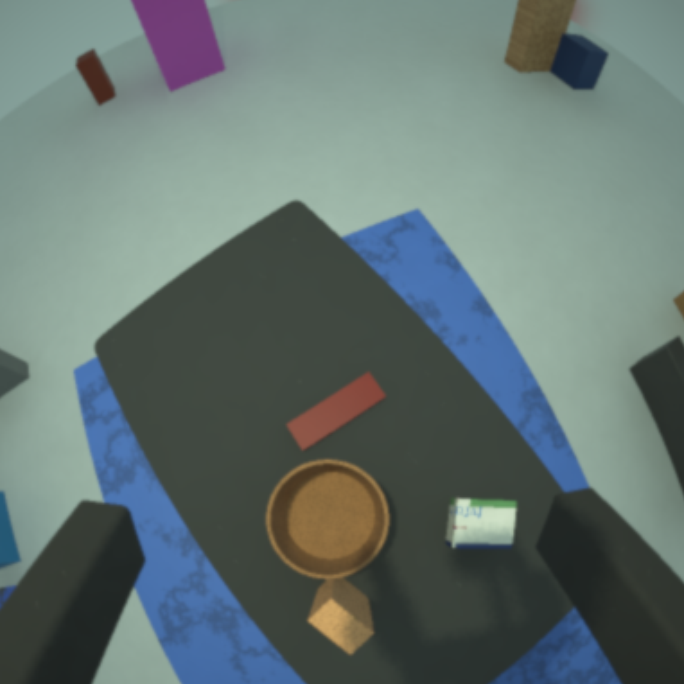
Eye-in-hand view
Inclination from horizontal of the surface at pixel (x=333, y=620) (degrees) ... 0
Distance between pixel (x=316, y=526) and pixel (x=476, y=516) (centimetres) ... 17
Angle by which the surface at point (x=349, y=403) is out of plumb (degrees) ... 90
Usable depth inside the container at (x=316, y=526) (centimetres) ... 6
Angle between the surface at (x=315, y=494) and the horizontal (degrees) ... 0
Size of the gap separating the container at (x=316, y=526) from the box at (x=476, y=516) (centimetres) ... 8
